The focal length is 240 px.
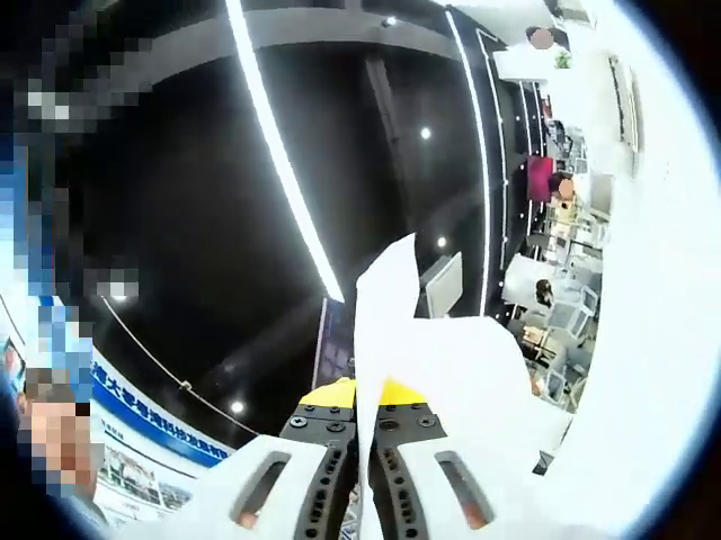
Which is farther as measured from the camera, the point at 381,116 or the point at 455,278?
the point at 455,278

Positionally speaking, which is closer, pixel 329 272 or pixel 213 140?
pixel 213 140

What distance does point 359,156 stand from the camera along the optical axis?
2.201m

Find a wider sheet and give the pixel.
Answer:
[473, 394]

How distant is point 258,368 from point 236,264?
1.129m

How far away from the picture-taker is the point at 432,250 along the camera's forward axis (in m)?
3.283

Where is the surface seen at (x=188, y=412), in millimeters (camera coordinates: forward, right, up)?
(1590, -1714, -1385)

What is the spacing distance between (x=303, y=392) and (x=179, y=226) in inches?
90.74

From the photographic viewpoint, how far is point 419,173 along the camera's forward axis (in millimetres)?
2723

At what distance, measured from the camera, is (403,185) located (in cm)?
262.9

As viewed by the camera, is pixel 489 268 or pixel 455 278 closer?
pixel 455 278

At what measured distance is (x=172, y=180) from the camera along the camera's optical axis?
124.5 cm

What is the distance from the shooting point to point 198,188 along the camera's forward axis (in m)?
1.402

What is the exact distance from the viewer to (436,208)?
308.2cm

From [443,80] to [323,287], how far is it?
10.895 ft

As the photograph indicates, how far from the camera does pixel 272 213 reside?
1838mm

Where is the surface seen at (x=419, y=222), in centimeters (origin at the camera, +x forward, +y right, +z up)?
(295.9, 75.5, 66.3)

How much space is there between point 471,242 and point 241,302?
3.679 metres

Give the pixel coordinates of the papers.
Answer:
(389, 304)
